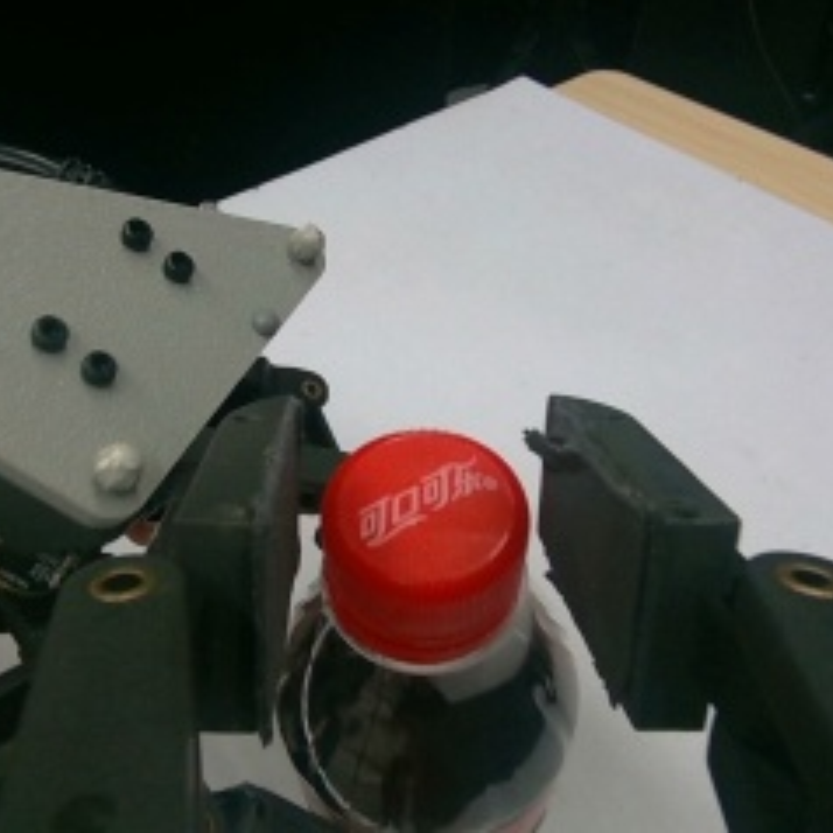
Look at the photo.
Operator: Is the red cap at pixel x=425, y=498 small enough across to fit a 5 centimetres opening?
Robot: yes
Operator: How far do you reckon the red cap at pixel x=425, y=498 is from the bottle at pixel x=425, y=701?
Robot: 3.9 centimetres
